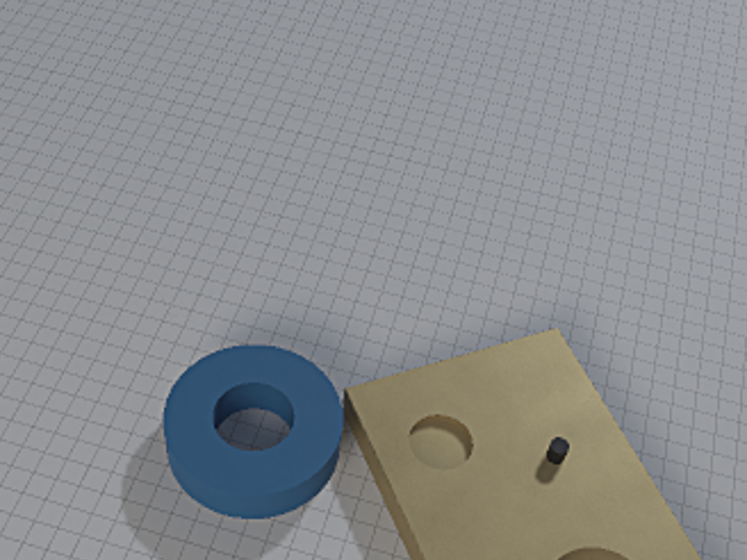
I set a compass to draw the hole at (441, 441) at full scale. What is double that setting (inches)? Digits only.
1.0
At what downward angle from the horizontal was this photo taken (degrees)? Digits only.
49
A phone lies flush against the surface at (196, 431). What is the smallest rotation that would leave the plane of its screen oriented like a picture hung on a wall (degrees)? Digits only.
90
